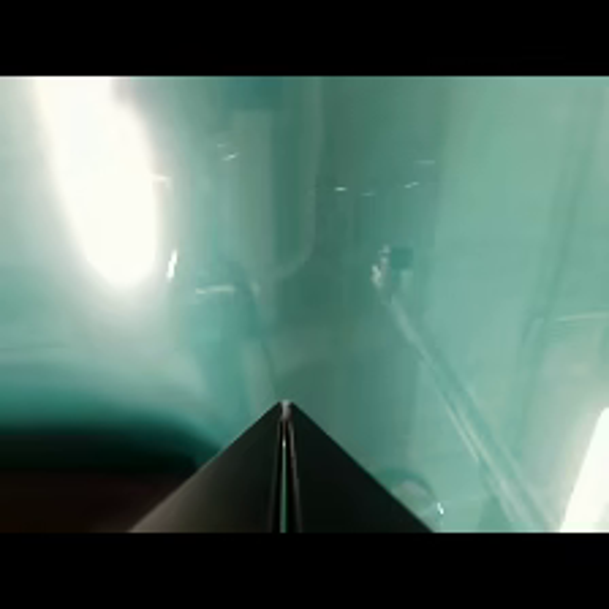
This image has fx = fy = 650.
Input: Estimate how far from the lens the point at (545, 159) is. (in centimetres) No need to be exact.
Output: About 31cm.
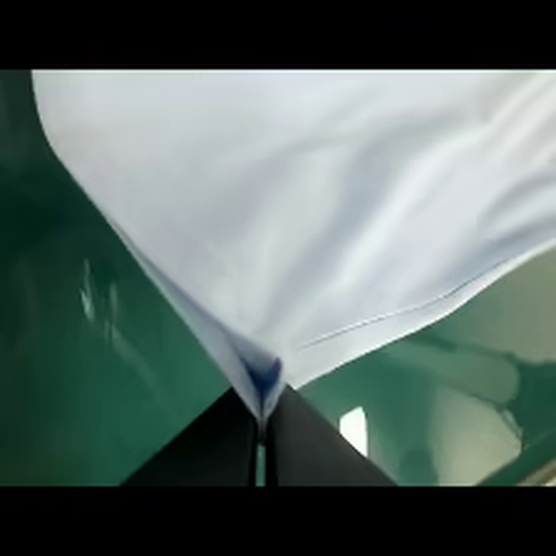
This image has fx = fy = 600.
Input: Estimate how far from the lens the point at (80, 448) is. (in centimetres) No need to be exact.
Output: About 26cm.
